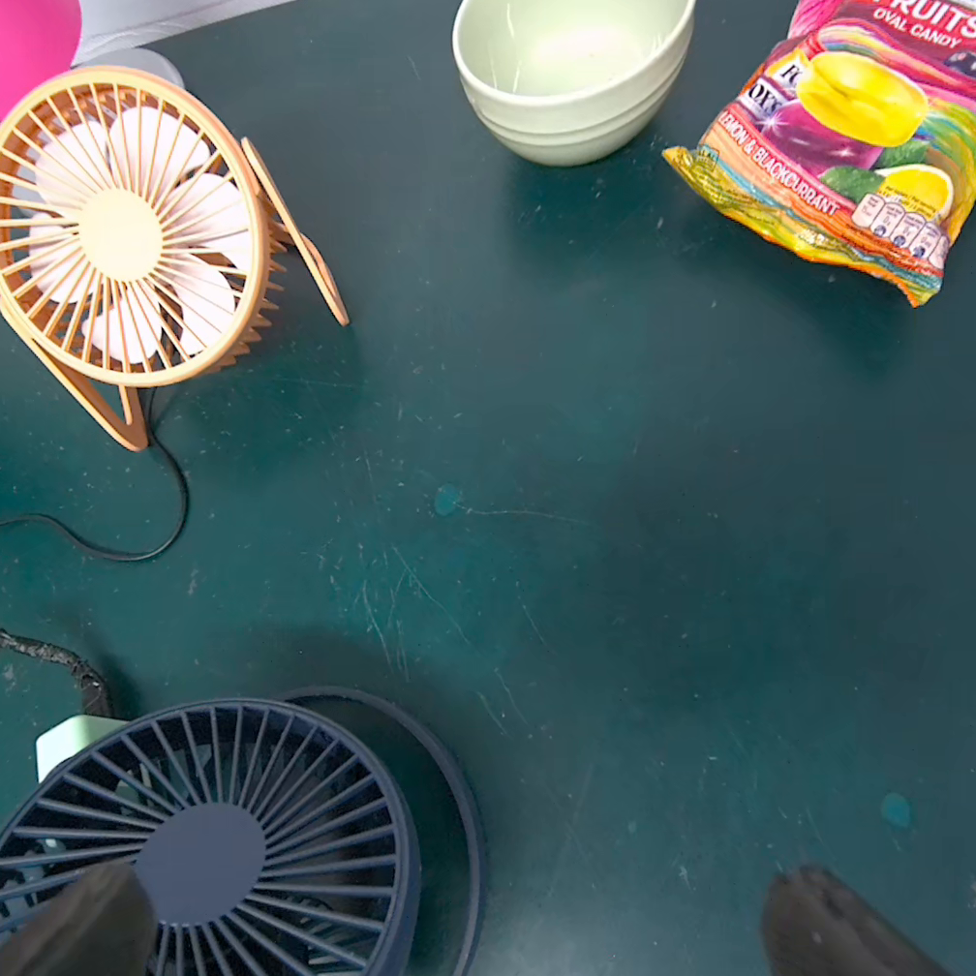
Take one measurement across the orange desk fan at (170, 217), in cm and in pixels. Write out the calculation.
Physical span ≈ 14.2 cm
Endpoints: (6, 321), (260, 162)
Span in pixels = √((260 − 6)² + (321 − 162)²) = 300 px
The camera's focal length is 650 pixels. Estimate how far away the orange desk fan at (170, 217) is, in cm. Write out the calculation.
Depth = focal length × physical span / span in pixels = 650 × 14.2 / 300 = 30.8 cm
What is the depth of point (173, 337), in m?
0.325
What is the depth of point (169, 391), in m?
0.397
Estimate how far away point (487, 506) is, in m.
0.316
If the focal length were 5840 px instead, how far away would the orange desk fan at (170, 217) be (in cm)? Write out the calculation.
Depth = focal length × physical span / span in pixels = 5840 × 14.2 / 300 = 276.4 cm
